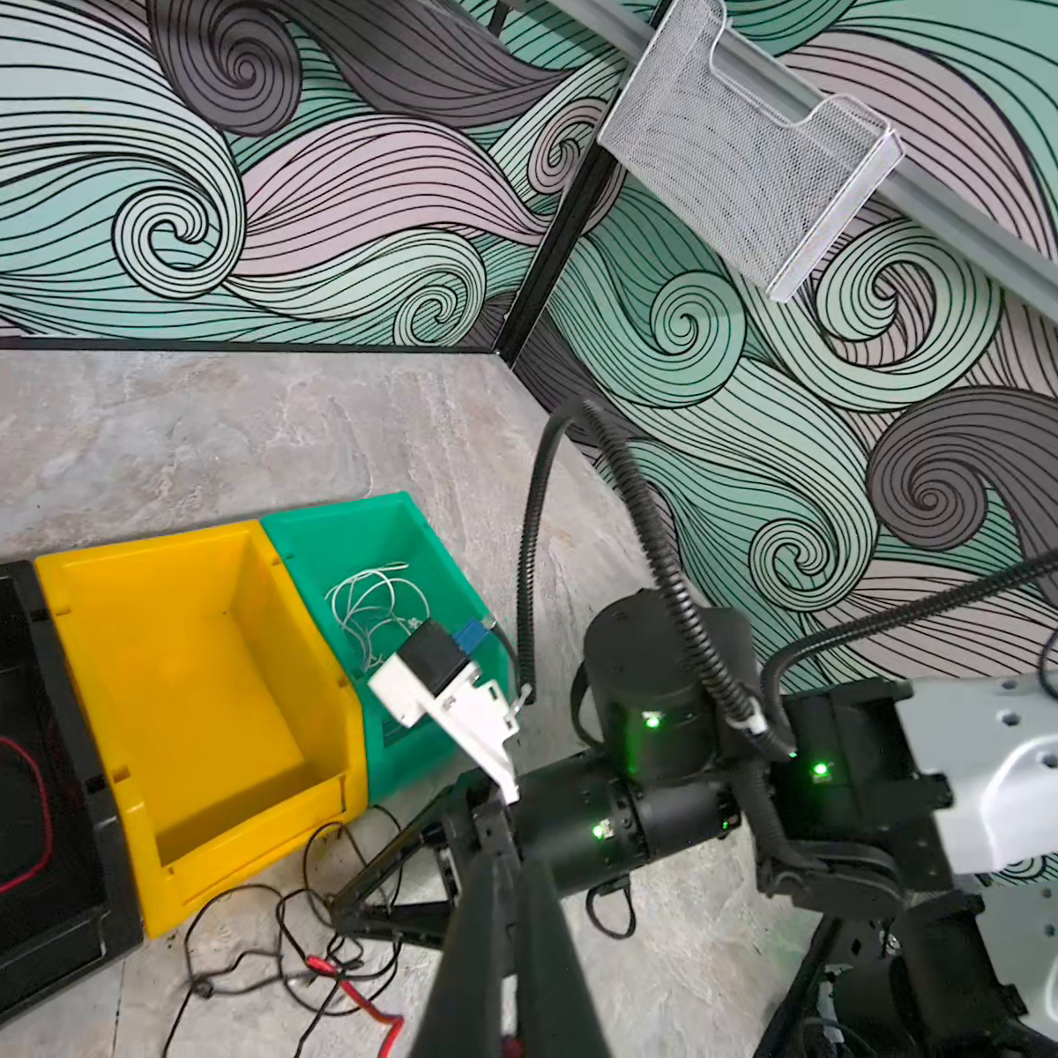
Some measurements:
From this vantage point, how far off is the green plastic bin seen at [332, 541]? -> 443 mm
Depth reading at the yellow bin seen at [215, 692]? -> 385 mm
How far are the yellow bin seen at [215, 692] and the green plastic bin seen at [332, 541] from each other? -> 123 mm
